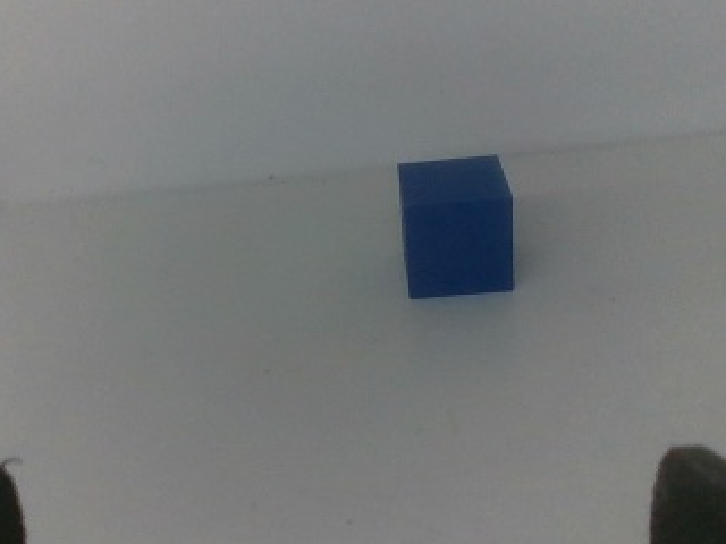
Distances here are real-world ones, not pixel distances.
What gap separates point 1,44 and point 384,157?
24.3cm

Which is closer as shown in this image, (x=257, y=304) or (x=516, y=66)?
(x=257, y=304)

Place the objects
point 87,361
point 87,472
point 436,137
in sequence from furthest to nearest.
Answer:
point 436,137 > point 87,361 > point 87,472

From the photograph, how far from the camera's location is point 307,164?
25.72 inches

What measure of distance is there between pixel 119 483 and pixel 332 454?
0.290 feet

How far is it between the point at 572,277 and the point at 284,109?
21.7 cm

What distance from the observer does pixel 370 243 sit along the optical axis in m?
0.575

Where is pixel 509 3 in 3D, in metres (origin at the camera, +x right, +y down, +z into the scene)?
(0.085, -0.157, 0.607)

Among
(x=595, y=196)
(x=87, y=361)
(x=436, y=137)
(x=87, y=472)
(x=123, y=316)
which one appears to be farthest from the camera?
(x=436, y=137)

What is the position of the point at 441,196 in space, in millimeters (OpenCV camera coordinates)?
(37, -36, 490)

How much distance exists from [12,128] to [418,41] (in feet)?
0.842

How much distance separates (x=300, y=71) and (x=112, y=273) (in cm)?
16.8

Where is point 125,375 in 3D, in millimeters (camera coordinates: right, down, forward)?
(-113, 49, 484)

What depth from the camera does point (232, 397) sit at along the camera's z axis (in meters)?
0.462

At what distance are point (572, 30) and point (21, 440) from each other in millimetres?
389

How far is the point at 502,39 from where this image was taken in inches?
24.32

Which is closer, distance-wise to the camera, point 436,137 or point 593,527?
point 593,527

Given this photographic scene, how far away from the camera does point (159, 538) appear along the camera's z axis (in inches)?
15.31

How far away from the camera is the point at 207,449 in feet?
1.417

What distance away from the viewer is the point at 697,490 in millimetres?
105

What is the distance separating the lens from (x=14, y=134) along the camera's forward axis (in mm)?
635

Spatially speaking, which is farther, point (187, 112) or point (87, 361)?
point (187, 112)

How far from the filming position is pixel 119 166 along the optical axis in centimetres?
64.9
